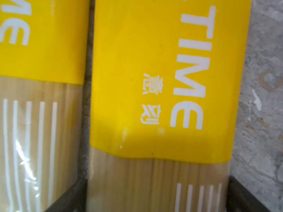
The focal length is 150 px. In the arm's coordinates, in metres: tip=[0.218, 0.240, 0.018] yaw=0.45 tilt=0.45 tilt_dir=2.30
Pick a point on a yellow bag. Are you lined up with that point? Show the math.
Yellow bag: at (159, 73)
Going straight down, the gripper lands at: (153, 185)
Offset right in the image: about 0.006 m
Offset up in the image: about 0.064 m
Image right, in the arm's axes = (cos(yaw), sin(yaw)) = (cos(0.45), sin(0.45)) = (0.900, 0.435)
Image up, in the arm's axes = (-sin(yaw), cos(yaw)) = (-0.435, 0.900)
Move = offset right * image right + offset up * image up = 0.006 * (0.900, 0.435) + 0.064 * (-0.435, 0.900) = (-0.022, 0.060) m
Target = tip + move = (0.218, 0.240) + (-0.022, 0.060) = (0.196, 0.300) m
Distance to move = sqrt((-0.022)^2 + 0.060^2) = 0.064 m
Lined up (within 0.02 m)? 0.064 >= 0.02, so no
